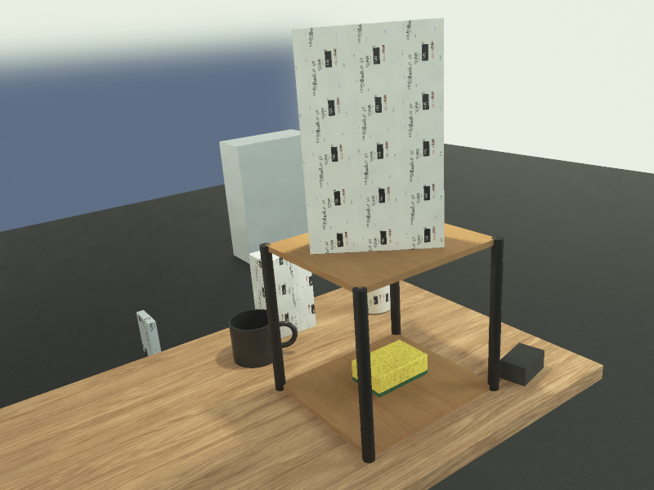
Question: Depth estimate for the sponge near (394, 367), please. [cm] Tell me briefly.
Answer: About 97.2 cm from the camera.

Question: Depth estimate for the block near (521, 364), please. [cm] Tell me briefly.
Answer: About 97.6 cm from the camera.

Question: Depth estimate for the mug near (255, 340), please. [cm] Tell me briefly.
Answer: About 107.0 cm from the camera.

